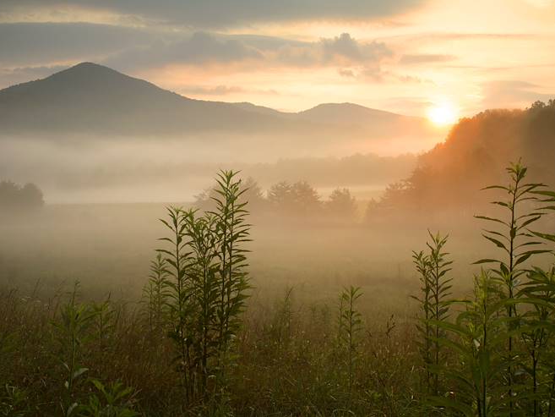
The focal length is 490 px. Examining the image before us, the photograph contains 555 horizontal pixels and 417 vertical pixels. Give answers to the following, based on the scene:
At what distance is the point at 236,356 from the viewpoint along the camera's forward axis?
18.0 feet

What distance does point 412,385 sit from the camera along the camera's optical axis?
6341 mm

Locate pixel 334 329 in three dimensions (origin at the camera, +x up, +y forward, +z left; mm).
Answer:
(-2791, 11364, -1308)

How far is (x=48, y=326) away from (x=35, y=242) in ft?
197

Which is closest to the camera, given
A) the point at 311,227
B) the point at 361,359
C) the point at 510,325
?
the point at 510,325

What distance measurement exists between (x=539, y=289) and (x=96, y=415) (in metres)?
2.58

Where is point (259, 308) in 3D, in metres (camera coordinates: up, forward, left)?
(-3.54, 17.53, 0.63)

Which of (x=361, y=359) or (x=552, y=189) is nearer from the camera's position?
(x=361, y=359)

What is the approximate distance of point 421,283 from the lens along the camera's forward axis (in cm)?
3036

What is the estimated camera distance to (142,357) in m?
6.85

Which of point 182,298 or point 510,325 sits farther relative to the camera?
point 182,298

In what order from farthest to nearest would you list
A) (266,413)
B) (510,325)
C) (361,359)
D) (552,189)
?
(552,189) → (361,359) → (266,413) → (510,325)

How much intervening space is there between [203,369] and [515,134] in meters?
44.7

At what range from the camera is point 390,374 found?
22.6 ft

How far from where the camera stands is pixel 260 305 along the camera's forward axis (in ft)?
59.1

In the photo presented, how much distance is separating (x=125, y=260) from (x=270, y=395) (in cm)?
4100

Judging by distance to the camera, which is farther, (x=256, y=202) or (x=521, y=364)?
(x=256, y=202)

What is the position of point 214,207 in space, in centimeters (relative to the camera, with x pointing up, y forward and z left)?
(11, 7034, 901)

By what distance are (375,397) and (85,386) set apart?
3.52 m

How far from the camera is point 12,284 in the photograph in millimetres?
28016

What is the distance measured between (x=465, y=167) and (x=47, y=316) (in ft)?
144

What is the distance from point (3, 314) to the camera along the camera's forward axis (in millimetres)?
9220

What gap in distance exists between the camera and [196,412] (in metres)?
5.38
